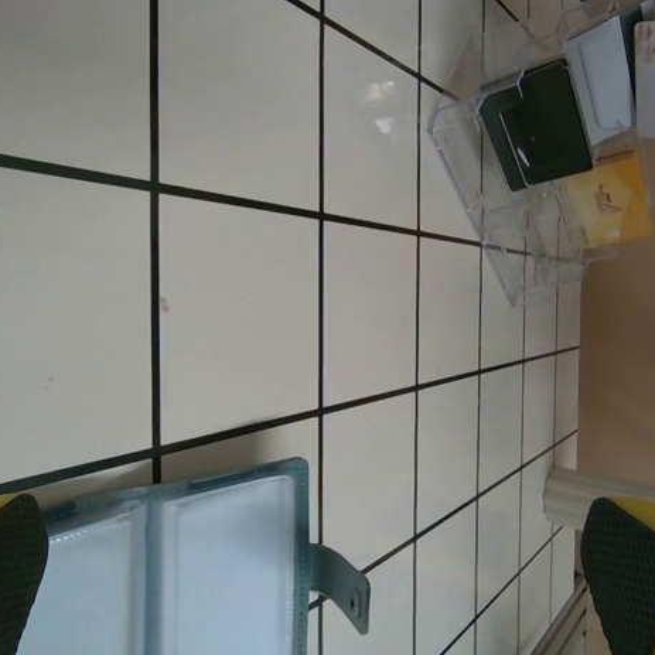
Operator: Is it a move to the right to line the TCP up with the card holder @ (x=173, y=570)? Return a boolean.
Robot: False
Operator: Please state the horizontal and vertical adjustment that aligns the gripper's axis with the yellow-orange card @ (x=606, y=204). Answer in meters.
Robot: Right by 0.230 meters and down by 0.040 meters.
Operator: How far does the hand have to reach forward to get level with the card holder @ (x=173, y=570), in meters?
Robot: 0.070 meters.
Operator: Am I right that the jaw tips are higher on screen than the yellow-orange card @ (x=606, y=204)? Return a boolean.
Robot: False.
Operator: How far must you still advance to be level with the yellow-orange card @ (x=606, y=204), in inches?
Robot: 14.1 inches.
